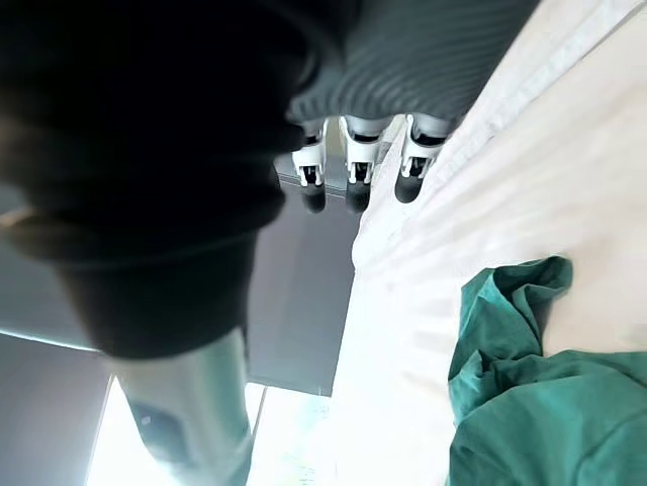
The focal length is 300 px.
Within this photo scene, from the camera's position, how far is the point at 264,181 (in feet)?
0.21

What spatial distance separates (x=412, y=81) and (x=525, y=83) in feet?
1.09

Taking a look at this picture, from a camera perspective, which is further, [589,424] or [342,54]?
[589,424]

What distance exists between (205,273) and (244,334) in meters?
0.03

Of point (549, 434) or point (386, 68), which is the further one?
point (549, 434)

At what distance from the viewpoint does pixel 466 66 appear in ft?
0.24

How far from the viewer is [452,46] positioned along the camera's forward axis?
0.218ft

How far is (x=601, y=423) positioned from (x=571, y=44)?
11.38 inches

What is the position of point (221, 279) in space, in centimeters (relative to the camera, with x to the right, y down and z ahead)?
(-2.1, 0.5, 6.7)

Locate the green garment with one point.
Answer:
[526, 395]

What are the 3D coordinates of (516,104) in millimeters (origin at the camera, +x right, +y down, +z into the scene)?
(214, -161, 325)

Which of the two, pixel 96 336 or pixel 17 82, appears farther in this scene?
pixel 96 336

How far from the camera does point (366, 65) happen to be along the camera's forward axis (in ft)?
0.23

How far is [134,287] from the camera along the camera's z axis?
0.198ft

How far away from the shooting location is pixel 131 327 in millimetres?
65

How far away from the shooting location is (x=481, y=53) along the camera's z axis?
2.73 inches

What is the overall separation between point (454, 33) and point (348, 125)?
69 mm

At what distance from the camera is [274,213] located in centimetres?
6.8
